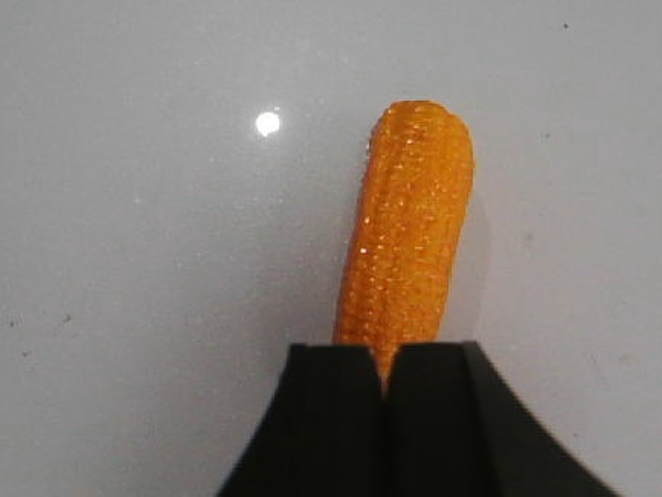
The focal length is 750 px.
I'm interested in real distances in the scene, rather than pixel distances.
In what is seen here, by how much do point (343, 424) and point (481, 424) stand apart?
0.056 feet

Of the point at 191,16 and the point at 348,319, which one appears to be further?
the point at 191,16

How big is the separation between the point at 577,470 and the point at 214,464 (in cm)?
23.4

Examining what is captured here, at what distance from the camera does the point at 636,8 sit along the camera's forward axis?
365 millimetres

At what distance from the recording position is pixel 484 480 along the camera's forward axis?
0.290ft

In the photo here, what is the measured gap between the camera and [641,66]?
1.156 feet

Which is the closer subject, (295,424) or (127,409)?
(295,424)

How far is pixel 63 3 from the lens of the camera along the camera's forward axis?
396 millimetres

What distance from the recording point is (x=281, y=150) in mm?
352

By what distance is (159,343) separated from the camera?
322 millimetres

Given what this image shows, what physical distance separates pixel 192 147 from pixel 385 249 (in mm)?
124

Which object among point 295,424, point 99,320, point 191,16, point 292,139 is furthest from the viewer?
point 191,16

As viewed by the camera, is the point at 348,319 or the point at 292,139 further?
the point at 292,139

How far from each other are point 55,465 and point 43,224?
105 millimetres

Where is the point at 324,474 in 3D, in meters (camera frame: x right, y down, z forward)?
(-0.001, 0.025, 0.087)

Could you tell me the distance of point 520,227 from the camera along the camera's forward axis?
0.327 metres

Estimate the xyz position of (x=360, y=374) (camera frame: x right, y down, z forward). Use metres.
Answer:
(0.004, 0.017, 0.105)

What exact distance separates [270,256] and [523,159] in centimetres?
12.4

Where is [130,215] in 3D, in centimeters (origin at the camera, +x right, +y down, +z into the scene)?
(-9.0, -1.5, 34.5)

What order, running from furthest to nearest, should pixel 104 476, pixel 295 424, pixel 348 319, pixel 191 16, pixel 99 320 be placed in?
pixel 191 16 > pixel 99 320 > pixel 104 476 > pixel 348 319 > pixel 295 424

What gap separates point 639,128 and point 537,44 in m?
0.065

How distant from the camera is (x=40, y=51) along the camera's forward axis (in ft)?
1.262

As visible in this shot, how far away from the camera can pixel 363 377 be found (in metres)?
0.104
